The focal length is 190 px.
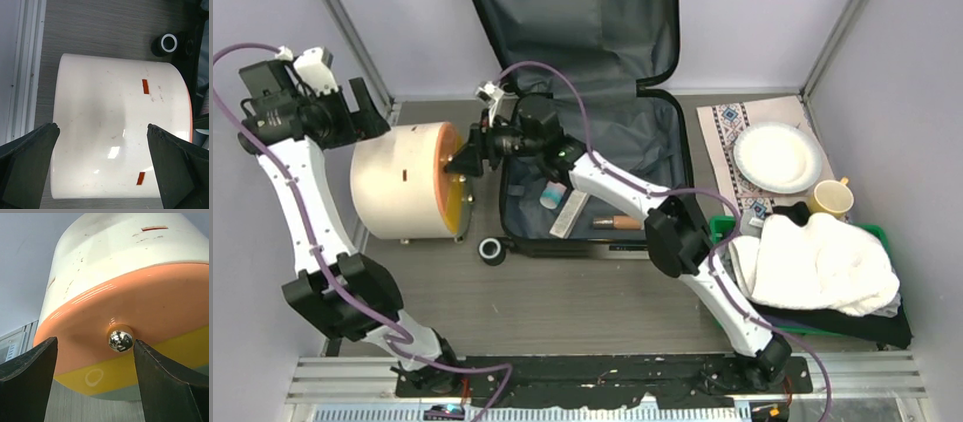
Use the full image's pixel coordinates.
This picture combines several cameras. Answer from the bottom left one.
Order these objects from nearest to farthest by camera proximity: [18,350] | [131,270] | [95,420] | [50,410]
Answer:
[131,270] → [95,420] → [50,410] → [18,350]

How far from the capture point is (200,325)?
0.162 metres

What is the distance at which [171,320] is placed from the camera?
155 millimetres

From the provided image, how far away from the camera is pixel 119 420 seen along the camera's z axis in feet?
1.059

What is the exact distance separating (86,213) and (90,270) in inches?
5.52

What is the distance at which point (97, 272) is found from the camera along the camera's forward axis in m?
0.144

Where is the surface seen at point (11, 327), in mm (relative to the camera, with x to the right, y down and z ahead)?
(-323, 36, 647)

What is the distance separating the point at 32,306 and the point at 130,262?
505 mm

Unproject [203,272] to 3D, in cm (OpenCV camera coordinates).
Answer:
(6.6, -3.0, 12.7)

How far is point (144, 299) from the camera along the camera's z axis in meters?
0.136

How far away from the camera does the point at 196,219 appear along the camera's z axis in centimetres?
38.8

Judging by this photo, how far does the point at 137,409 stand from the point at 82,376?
0.540 feet

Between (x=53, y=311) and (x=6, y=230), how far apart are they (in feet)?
1.152

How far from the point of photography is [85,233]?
20.4 centimetres

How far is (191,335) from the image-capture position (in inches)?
6.68

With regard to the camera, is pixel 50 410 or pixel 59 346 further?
pixel 50 410

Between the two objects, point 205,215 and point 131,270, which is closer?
point 131,270
